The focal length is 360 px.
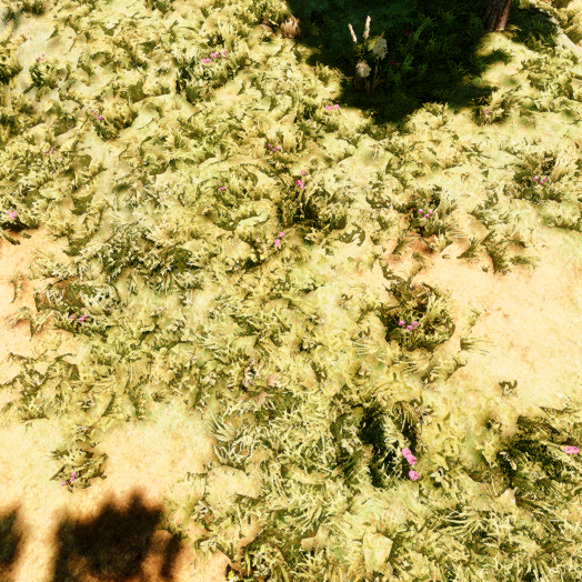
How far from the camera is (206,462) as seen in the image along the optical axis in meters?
3.09

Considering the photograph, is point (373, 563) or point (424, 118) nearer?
point (373, 563)

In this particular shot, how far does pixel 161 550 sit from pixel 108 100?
15.2ft

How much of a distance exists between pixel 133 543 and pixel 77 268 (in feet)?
8.50

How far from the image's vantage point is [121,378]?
3.32m

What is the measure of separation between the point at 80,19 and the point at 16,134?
1.71m

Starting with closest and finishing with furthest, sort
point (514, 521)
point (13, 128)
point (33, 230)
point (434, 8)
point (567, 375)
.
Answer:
point (514, 521) < point (567, 375) < point (33, 230) < point (13, 128) < point (434, 8)

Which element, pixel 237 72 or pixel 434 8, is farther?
pixel 434 8

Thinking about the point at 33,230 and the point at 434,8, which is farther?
the point at 434,8

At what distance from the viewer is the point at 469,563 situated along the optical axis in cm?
278

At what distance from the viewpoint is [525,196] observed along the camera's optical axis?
366 centimetres

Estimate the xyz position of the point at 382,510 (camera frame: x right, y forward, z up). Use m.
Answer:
(0.70, 2.92, -1.70)

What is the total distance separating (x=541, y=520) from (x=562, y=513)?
164 millimetres

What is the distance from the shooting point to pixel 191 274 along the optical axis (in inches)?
131

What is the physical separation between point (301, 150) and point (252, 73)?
1253mm

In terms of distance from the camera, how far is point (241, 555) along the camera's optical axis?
2.91 m

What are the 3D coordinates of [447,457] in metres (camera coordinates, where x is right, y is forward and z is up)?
(1.22, 2.97, -1.30)

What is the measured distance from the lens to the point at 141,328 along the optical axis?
3.29 meters

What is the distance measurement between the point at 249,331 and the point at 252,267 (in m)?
0.62

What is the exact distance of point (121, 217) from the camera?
363cm

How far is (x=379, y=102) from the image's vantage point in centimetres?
422

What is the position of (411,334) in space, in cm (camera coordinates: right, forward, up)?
(105, 321, -37)

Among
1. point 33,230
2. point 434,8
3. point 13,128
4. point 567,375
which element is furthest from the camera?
point 434,8
